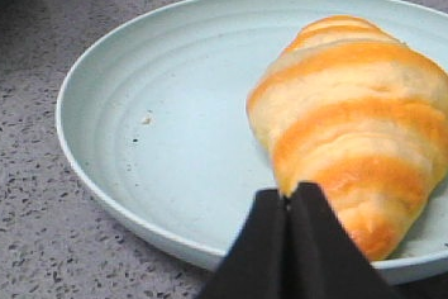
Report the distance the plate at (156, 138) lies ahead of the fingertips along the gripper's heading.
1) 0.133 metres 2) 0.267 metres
1
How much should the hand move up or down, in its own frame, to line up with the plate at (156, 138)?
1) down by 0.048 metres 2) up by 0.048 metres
1
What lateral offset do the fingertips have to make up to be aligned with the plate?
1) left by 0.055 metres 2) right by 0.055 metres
1
